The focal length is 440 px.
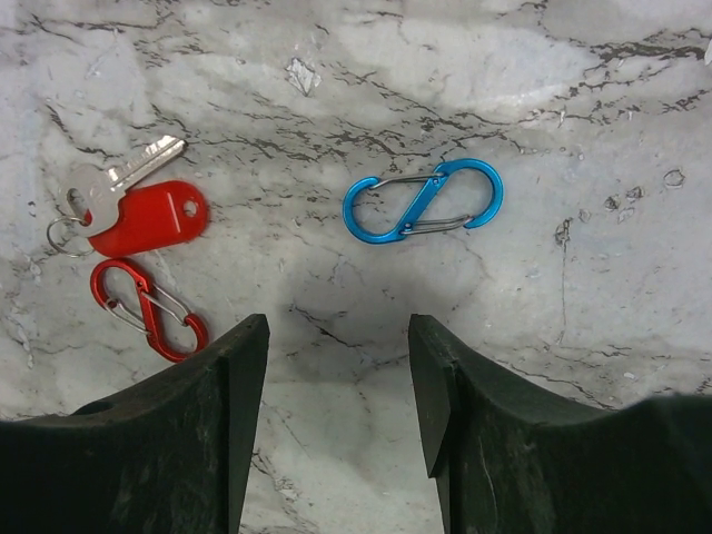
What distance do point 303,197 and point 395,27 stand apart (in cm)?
6.0

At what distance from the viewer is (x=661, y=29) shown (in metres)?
0.12

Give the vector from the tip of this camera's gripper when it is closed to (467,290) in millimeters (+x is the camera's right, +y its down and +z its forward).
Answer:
(45, -11, 4)

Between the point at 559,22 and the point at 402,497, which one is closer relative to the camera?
the point at 559,22

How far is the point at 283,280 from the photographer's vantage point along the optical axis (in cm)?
16.0

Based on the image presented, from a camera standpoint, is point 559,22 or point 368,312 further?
point 368,312

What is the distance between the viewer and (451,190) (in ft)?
0.47

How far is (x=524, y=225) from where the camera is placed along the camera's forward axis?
144 millimetres

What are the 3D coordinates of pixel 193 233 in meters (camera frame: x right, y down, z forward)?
(-0.059, -0.013, 0.156)

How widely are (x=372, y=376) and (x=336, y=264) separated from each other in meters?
0.05

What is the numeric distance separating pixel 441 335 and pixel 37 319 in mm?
165

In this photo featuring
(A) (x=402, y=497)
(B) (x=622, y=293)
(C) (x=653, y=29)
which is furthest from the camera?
(A) (x=402, y=497)

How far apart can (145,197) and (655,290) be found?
179mm

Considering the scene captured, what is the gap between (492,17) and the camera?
12.9cm

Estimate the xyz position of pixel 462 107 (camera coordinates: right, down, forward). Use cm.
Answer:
(3.3, -5.1, 13.7)

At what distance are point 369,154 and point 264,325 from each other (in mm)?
66

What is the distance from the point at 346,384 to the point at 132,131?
120mm

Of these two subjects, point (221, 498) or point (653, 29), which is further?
point (653, 29)

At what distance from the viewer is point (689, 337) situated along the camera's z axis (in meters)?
0.15

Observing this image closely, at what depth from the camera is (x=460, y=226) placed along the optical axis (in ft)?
0.48

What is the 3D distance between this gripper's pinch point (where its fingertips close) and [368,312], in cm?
1.5

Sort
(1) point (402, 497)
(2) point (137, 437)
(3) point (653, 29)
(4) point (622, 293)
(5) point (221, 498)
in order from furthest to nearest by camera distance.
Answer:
(1) point (402, 497) > (4) point (622, 293) > (3) point (653, 29) > (5) point (221, 498) > (2) point (137, 437)

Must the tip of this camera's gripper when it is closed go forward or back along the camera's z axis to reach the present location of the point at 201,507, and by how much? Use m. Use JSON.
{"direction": "back", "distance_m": 0.065}

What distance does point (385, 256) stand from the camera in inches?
6.02

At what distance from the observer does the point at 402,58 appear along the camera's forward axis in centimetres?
13.5

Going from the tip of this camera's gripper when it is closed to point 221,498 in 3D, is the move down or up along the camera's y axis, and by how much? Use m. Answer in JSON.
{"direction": "down", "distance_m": 0.032}

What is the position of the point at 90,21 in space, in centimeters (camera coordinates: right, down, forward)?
(-8.8, -8.2, 14.3)
